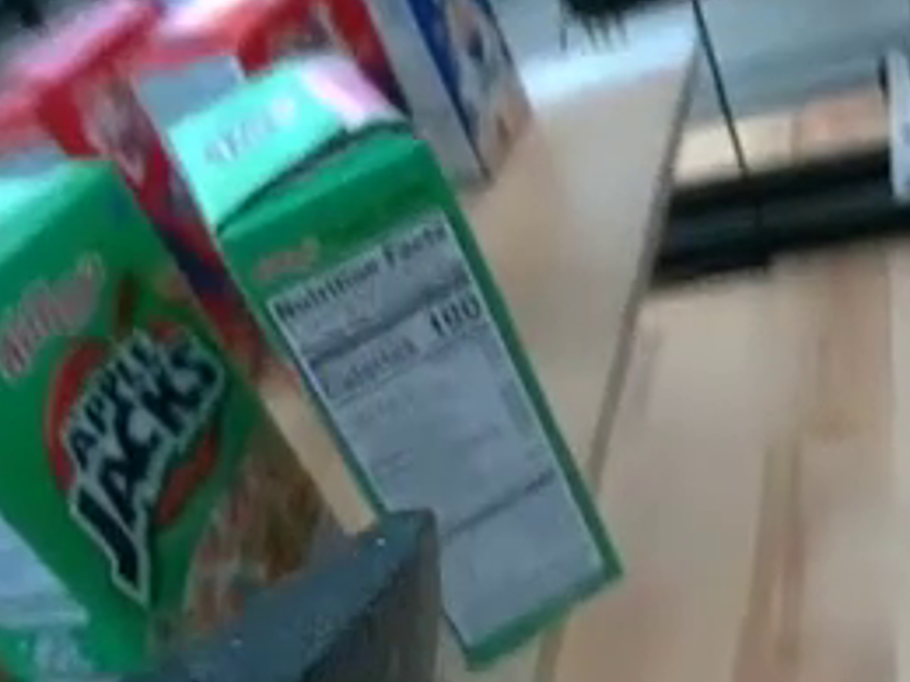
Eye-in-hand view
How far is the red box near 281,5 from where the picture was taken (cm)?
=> 31.6 cm.
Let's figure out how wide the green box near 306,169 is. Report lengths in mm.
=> 41 mm.
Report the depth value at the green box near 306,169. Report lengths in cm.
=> 19.7 cm.
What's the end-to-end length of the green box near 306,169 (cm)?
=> 13.1 cm.
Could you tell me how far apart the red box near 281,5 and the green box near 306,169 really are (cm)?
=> 14.2 cm.
